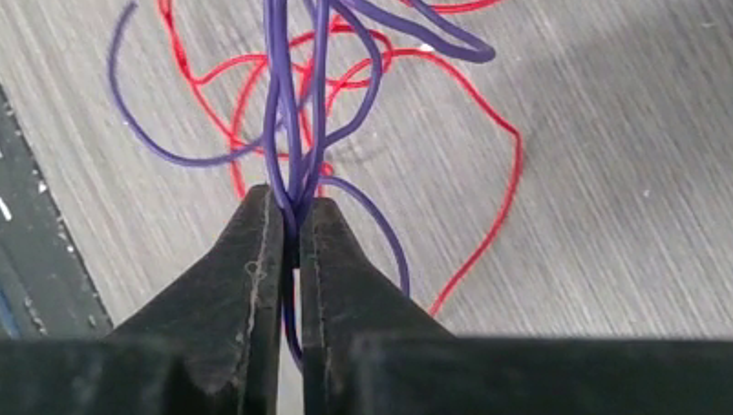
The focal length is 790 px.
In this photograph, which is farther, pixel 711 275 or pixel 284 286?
pixel 711 275

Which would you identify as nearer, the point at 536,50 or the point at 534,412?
the point at 534,412

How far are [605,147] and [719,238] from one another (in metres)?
0.042

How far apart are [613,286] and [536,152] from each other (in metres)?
0.049

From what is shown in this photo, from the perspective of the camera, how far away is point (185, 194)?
1.049ft

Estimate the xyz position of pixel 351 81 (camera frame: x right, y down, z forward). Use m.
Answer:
(-0.006, -0.045, 0.276)

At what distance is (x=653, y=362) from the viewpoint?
0.036m

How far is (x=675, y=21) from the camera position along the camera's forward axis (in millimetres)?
232

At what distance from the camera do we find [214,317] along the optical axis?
87mm

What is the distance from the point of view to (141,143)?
1.055ft

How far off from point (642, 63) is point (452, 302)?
0.104 m

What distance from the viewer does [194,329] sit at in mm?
83

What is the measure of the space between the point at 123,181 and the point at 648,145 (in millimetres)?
207

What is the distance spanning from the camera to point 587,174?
0.255 meters

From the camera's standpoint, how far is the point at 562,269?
268mm

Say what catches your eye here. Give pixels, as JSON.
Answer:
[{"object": "purple cable", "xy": [280, 72]}, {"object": "red cable", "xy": [488, 4]}]

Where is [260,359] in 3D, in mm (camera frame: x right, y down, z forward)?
(-10, 15, 78)
